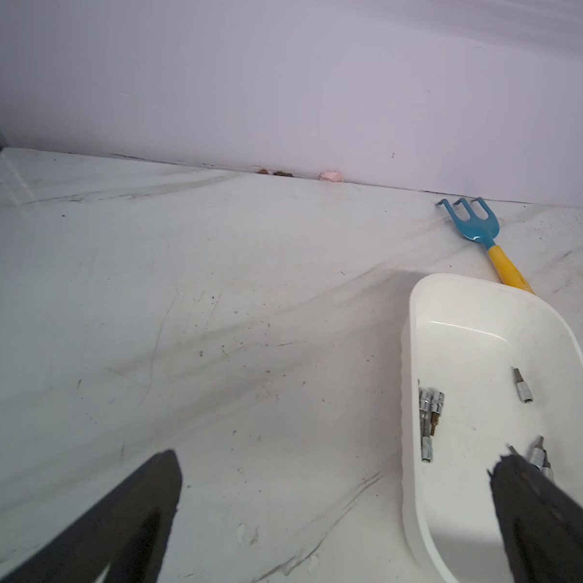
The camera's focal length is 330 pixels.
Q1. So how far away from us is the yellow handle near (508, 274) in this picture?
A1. about 0.421 meters

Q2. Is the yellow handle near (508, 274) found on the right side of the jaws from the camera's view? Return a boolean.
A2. true

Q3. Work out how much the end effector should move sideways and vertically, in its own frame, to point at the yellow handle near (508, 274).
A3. 0.217 meters to the right and 0.088 meters down

